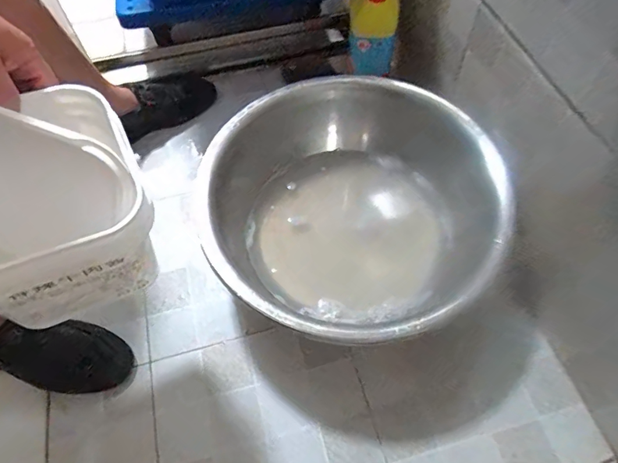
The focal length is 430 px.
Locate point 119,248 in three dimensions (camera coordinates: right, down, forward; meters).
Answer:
(-0.167, 0.015, 0.379)

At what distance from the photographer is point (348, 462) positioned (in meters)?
0.579

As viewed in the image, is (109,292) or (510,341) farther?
(510,341)

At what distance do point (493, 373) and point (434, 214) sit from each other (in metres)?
0.273

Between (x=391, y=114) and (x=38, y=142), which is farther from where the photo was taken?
(x=391, y=114)

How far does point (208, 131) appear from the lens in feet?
2.979

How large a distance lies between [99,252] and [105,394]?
36.9 centimetres

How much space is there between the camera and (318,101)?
753mm

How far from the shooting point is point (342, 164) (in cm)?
81.8

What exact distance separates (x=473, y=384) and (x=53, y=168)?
0.598 m

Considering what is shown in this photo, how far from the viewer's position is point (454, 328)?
68.8cm

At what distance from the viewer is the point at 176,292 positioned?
72.3 cm

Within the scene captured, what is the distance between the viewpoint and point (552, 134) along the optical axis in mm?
581

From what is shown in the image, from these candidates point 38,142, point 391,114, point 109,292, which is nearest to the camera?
point 38,142

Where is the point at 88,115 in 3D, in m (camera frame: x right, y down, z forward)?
(-0.216, -0.114, 0.423)

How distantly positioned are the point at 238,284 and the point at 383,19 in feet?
1.667

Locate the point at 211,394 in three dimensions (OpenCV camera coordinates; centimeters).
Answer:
(-14.4, 24.2, 63.9)

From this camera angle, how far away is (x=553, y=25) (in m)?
0.459

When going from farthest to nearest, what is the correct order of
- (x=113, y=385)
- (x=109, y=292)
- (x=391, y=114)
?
(x=391, y=114), (x=113, y=385), (x=109, y=292)

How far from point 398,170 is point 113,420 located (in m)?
0.611

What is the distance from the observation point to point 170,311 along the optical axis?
0.705 m

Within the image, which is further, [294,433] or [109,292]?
[294,433]

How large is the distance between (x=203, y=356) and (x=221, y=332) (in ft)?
0.144
